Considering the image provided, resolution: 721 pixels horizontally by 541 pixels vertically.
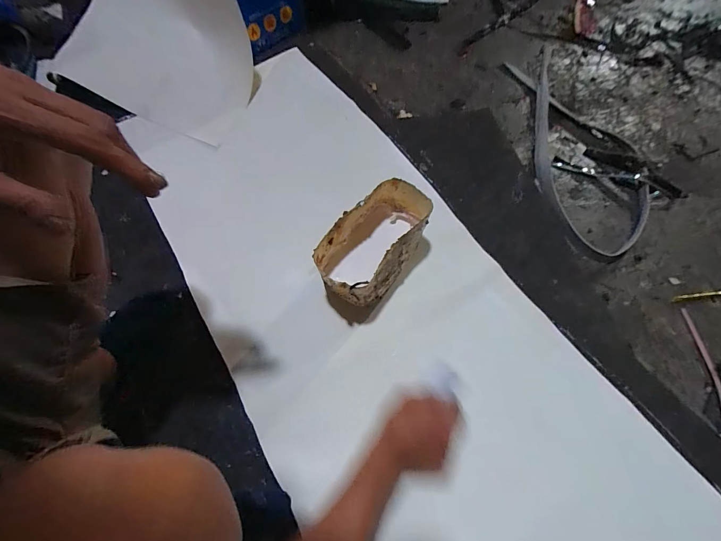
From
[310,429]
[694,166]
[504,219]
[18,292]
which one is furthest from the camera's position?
[694,166]

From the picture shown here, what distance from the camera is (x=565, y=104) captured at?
0.80 metres

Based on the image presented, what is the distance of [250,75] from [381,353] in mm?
742

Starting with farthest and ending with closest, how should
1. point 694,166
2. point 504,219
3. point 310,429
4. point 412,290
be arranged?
point 694,166 > point 504,219 > point 412,290 > point 310,429

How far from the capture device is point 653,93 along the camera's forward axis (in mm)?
812

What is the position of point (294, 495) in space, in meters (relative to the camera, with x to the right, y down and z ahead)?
(-0.091, 0.307, 0.454)

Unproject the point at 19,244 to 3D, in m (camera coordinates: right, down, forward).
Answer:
(-0.257, -0.019, 0.251)

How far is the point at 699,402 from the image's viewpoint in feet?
1.59

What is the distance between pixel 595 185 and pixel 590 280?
9.34 inches

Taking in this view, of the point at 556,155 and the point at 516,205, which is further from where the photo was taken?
the point at 556,155

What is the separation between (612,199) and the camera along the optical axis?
671 mm

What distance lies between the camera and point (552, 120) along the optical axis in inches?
30.65

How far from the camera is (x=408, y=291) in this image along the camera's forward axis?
58.3cm

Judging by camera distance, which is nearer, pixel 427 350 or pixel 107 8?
pixel 427 350

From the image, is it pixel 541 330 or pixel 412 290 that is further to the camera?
pixel 412 290

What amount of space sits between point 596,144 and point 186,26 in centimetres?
107.1

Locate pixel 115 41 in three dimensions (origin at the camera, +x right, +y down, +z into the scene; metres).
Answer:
(-0.729, -0.680, 0.990)

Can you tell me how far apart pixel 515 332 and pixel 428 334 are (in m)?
0.13

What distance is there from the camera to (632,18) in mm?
912

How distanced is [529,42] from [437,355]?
34.44 inches

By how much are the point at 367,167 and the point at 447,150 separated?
0.18m

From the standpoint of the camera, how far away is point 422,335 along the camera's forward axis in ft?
1.80

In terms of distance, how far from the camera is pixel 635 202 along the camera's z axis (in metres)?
0.66
